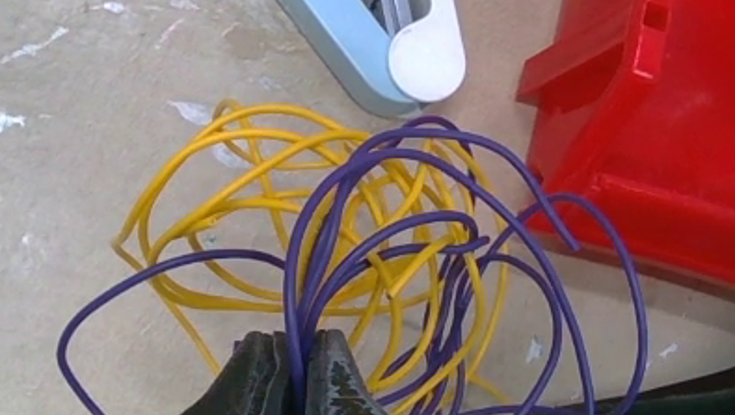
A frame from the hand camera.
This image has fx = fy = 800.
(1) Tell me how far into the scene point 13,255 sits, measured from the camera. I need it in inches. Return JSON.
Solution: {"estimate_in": 9.5}
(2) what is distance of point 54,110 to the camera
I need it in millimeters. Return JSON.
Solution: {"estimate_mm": 248}
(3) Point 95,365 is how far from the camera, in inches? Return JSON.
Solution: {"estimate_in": 9.6}
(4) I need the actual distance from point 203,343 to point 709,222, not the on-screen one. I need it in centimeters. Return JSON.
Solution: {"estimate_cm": 16.5}
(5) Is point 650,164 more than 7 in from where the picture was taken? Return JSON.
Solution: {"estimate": true}
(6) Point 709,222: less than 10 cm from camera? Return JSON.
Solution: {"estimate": false}
